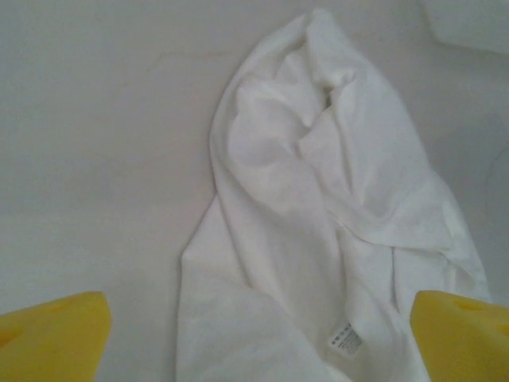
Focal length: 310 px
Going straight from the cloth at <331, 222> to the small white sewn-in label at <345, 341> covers 9 centimeters.
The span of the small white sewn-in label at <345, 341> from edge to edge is 2 centimeters.
